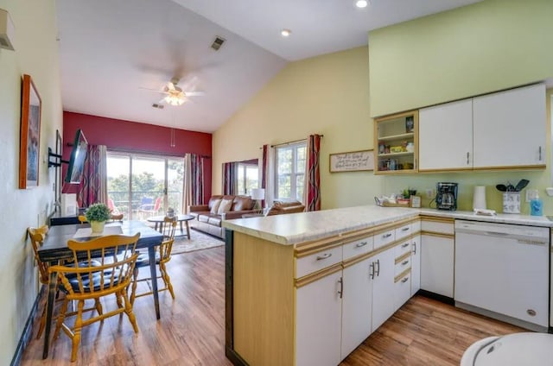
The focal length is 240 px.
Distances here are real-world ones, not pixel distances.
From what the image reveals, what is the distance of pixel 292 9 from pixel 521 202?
3.33 m

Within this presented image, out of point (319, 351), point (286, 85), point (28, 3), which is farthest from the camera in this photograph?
point (286, 85)

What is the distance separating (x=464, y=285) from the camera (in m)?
2.42

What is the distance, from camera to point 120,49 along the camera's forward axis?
4.08 metres

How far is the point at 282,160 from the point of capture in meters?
5.50

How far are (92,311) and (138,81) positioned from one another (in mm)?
4362

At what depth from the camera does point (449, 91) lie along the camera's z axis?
2.66 metres

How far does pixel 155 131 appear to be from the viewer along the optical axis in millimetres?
6867

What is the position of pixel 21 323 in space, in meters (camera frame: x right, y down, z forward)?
(-1.94, 1.06, 1.81)

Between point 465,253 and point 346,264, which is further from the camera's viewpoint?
point 465,253

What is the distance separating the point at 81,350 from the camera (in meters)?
1.82

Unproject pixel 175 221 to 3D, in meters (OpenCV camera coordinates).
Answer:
(-1.78, 0.68, 4.24)

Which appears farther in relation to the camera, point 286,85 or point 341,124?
point 286,85

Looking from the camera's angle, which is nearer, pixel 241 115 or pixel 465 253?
pixel 465 253

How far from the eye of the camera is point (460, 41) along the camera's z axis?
2.58 m

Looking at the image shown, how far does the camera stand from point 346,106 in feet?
13.5

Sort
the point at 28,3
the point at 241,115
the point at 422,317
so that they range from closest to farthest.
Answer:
the point at 28,3 < the point at 422,317 < the point at 241,115

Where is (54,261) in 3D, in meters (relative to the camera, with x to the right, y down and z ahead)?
(-1.70, 0.61, 1.83)

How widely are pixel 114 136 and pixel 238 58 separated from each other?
4.03 metres

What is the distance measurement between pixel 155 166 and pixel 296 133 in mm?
4481

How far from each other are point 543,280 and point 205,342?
9.39 feet

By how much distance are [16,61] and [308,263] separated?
2.38 meters

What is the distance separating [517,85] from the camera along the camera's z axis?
2271 millimetres
